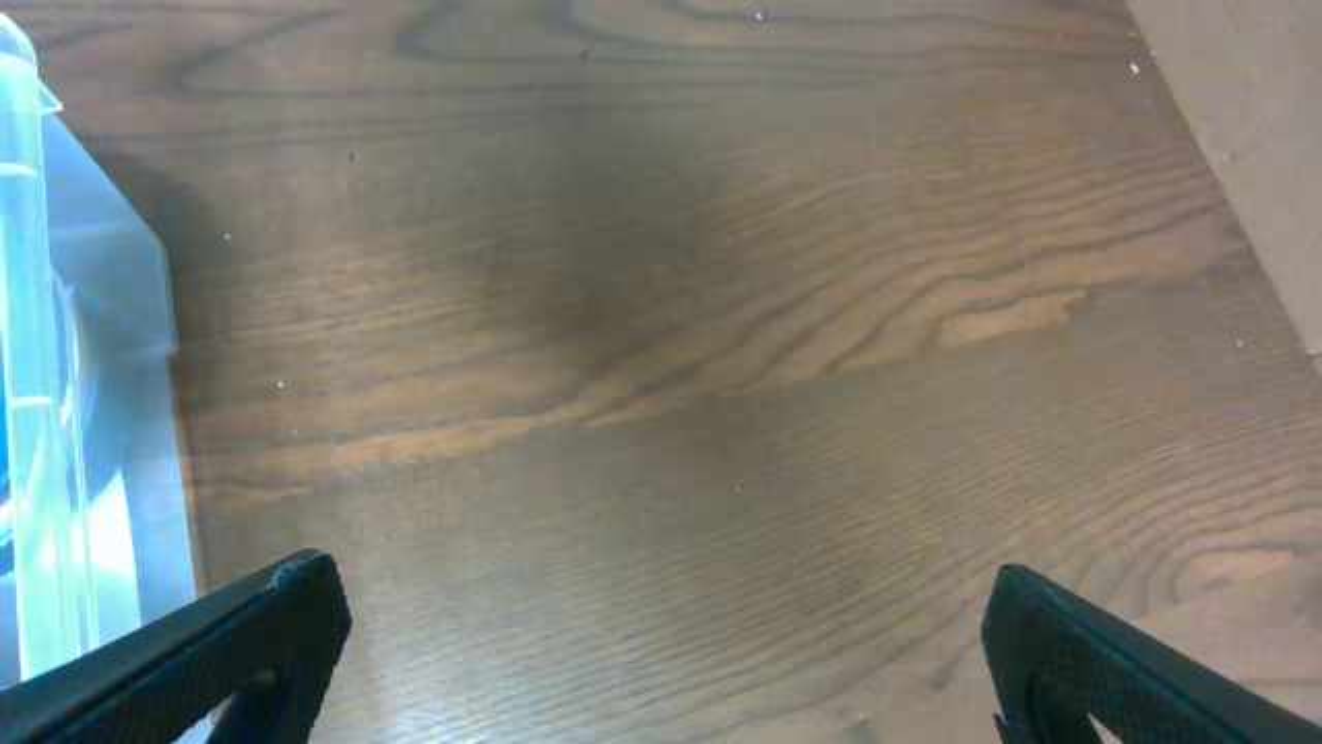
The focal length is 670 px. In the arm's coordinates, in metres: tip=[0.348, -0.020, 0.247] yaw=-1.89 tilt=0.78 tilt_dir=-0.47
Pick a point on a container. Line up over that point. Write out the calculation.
Container: pixel (79, 554)
Where the gripper would land: (576, 606)
Gap right in the image ~ -0.153 m
Gap up in the image ~ 0.013 m
Image right, in the arm's axes = (cos(yaw), sin(yaw)) = (cos(-1.89), sin(-1.89)) = (-0.314, -0.949)
Image up, in the arm's axes = (-sin(yaw), cos(yaw)) = (0.949, -0.314)
Move = gap right * image right + gap up * image up = -0.153 * (-0.314, -0.949) + 0.013 * (0.949, -0.314) = (0.060, 0.141) m
Goal = tip + move = (0.348, -0.020) + (0.060, 0.141) = (0.408, 0.121) m
Length of the move = sqrt(0.060**2 + 0.141**2) = 0.153 m
Lined up already (within 0.02 m)? 0.153 >= 0.02, so no
